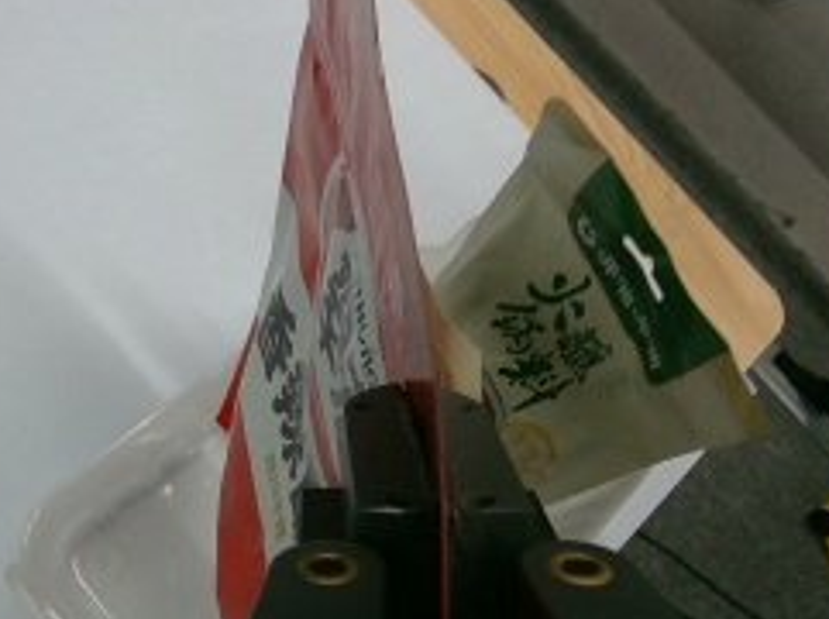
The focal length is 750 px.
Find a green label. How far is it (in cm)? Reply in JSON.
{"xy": [669, 331], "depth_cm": 24.5}
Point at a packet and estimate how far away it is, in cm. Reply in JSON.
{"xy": [614, 390], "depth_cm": 28.8}
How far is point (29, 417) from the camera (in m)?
0.328
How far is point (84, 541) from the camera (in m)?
0.318
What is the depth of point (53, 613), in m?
0.305
